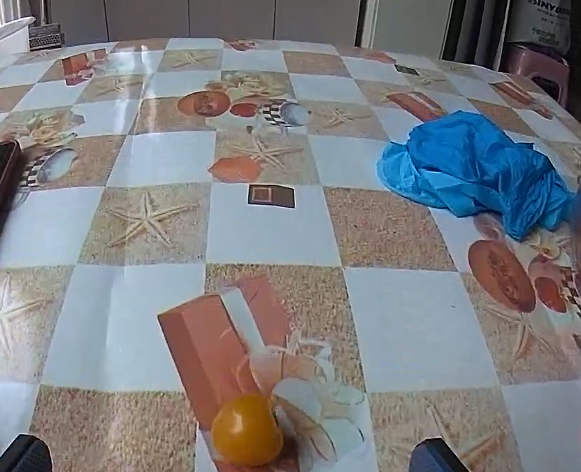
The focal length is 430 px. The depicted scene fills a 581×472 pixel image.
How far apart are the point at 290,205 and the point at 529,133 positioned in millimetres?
303

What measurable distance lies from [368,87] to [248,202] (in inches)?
8.98

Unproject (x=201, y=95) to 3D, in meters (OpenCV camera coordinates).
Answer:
(-0.070, -0.119, 0.341)

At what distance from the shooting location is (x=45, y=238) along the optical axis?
0.200 m

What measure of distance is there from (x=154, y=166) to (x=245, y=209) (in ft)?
0.232

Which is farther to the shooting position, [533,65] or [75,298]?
[533,65]

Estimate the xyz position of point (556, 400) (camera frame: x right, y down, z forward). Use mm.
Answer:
(125, 67, 161)

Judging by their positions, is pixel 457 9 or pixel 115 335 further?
pixel 457 9

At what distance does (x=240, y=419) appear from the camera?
0.121 metres

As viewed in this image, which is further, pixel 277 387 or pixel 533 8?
pixel 533 8

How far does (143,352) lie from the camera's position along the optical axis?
156 mm

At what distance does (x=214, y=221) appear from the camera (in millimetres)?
220

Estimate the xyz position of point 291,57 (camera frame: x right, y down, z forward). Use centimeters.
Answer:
(0.6, -19.2, 43.6)

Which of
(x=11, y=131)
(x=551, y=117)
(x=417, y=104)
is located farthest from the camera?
(x=551, y=117)

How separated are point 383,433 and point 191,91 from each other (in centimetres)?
30.4

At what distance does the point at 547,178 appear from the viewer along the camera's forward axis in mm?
259

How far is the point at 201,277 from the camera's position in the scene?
0.620ft

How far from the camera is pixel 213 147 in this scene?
0.907 ft

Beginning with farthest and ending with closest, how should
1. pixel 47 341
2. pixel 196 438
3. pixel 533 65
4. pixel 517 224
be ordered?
pixel 533 65 > pixel 517 224 > pixel 47 341 > pixel 196 438

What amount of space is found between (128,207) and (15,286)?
75 mm

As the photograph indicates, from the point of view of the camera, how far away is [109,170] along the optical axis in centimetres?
24.9

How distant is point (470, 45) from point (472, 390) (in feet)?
4.914

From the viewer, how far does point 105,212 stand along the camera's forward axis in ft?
0.715
